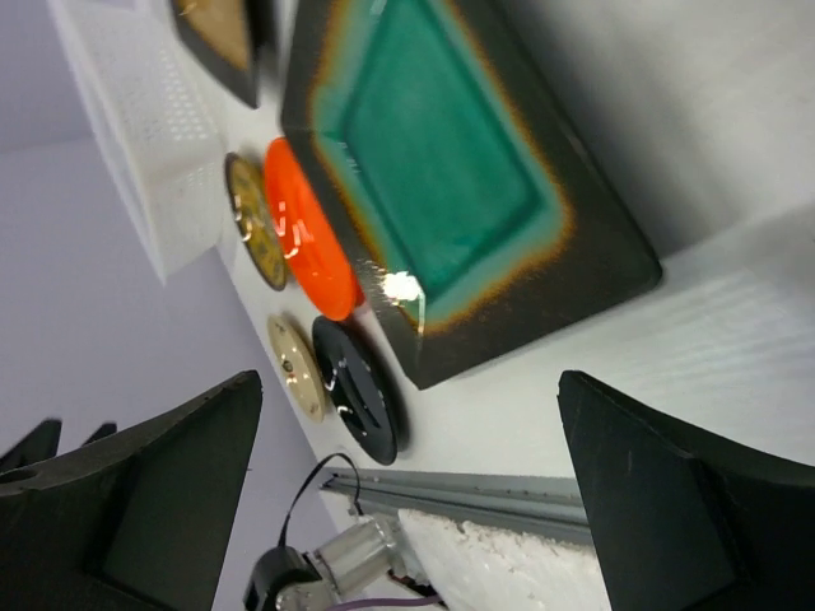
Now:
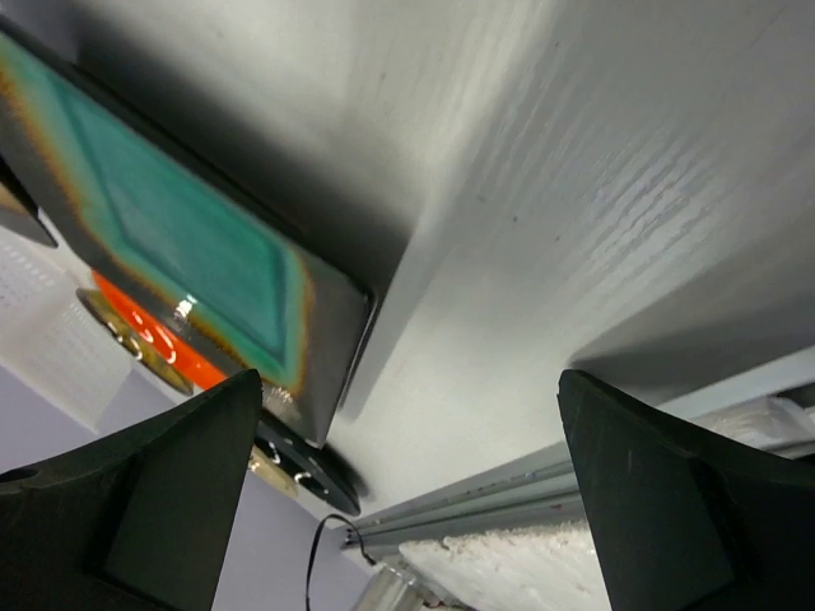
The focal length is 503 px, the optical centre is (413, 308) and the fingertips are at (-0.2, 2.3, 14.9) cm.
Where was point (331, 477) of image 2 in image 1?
[389, 418]
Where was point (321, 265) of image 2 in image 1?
[605, 236]
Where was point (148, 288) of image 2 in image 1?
[331, 181]
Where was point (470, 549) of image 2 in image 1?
[494, 541]
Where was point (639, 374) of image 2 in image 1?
out of view
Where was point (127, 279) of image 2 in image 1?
[316, 164]
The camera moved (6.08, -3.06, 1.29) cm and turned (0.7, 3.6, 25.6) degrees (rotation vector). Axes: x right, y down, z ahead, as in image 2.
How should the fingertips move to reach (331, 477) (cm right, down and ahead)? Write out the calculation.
In image 1: (389, 418)
Lens distortion: small
Corrected for the turn = (389, 418) rotated by (-0.7, -3.6, -25.6) degrees = (410, 431)
Shift in x = 410 - 331 = 79 px
Pixels from centre = 410 - 413 = -3 px
Depth = (focal length * move right - pixels from centre * move ahead) / shift = (503 * 6.08 - (-3) * 1.29) / 79 = (3058.24 - (-3.87)) / 79 = 3062.11 / 79 = 38.8 cm
Right of the camera = (x - centre x) * depth / focal length = (331 - 413) * 38.8 / 503 = -6.3 cm
Down from the camera = (y - centre y) * depth / focal length = (477 - 308) * 38.8 / 503 = 13.0 cm
Offset = (right, down, depth) - fingertips = (-6.3, 13.0, 38.8) - (-0.2, 2.3, 14.9) = (-6.1, 10.7, 23.9) cm
Would the fingertips close on that exact spot? no
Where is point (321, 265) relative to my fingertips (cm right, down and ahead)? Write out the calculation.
In image 1: (605, 236)
Lens distortion: small
Corrected for the turn = (605, 236) rotated by (-0.7, -3.6, -25.6) degrees = (523, 176)
Shift in x = 523 - 321 = 202 px
Pixels from centre = 523 - 413 = 110 px
Depth = (focal length * move right - pixels from centre * move ahead) / shift = (503 * 6.08 - 110 * 1.29) / 202 = (3058.24 - 141.9) / 202 = 2916.34 / 202 = 14.4 cm
Right of the camera = (x - centre x) * depth / focal length = (321 - 413) * 14.4 / 503 = -2.6 cm
Down from the camera = (y - centre y) * depth / focal length = (265 - 308) * 14.4 / 503 = -1.2 cm
Offset = (right, down, depth) - fingertips = (-2.6, -1.2, 14.4) - (-0.2, 2.3, 14.9) = (-2.4, -3.5, -0.5) cm
Would the fingertips close on that exact spot? no
